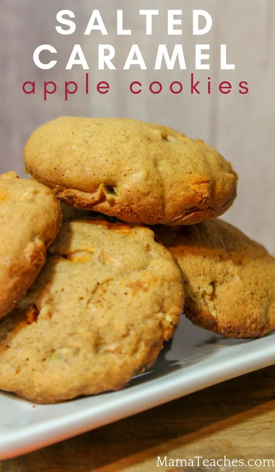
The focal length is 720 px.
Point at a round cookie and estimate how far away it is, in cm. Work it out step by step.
Location: (131, 169)
Endpoints: (26, 149), (235, 192)
Size in pixels = sqrt((235 - 26)^2 + (192 - 149)^2) = 213 px
True size: about 6.8 cm
Depth = focal length * true size / size in pixels = 720 * 6.8 / 213 = 23.0 cm
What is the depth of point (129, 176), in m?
0.223
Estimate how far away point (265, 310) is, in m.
0.243
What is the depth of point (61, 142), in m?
0.232
